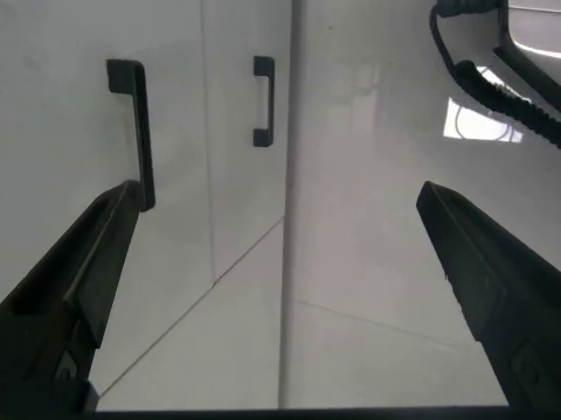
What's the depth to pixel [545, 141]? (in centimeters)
53 cm.
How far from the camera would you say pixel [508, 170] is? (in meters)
0.56 m.
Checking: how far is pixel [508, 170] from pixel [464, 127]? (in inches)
3 in.
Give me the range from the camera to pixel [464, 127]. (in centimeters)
56 cm.
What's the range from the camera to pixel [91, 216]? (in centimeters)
10 cm.
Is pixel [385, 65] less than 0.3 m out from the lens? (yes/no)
No.
